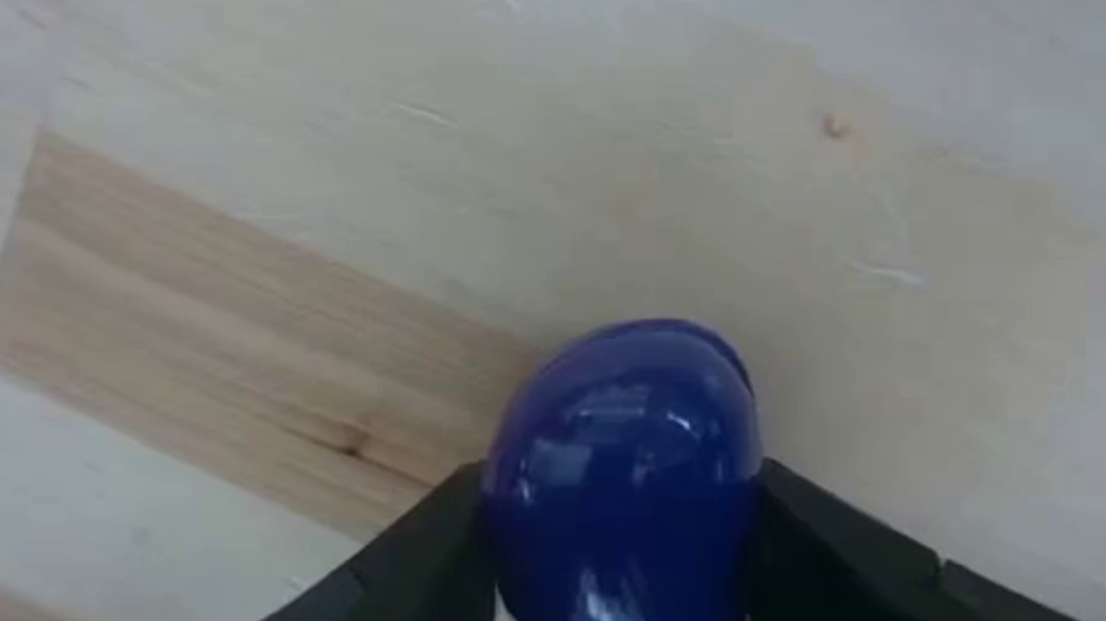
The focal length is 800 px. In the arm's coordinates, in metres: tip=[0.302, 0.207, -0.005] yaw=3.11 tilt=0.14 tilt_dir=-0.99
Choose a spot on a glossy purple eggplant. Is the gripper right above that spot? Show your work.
Glossy purple eggplant: pixel (626, 445)
Spot straight below the gripper: (618, 489)
Offset right in the picture ≈ 0.001 m
Offset up in the picture ≈ 0.013 m
Picture right, in the arm's axes = (cos(yaw), sin(yaw)) = (cos(3.11), sin(3.11)) = (-1.000, 0.032)
Picture up, in the arm's axes = (-sin(yaw), cos(yaw)) = (-0.032, -1.000)
Move = offset right · picture right + offset up · picture up = 0.001 · (-1.000, 0.032) + 0.013 · (-0.032, -1.000) = (-0.001, -0.013) m
New position = tip + move = (0.302, 0.207) + (-0.001, -0.013) = (0.301, 0.194) m
Length of the move = √((-0.001)² + (-0.013)²) = 0.013 m
Lined up (within 0.02 m)? 0.013 < 0.02, so yes
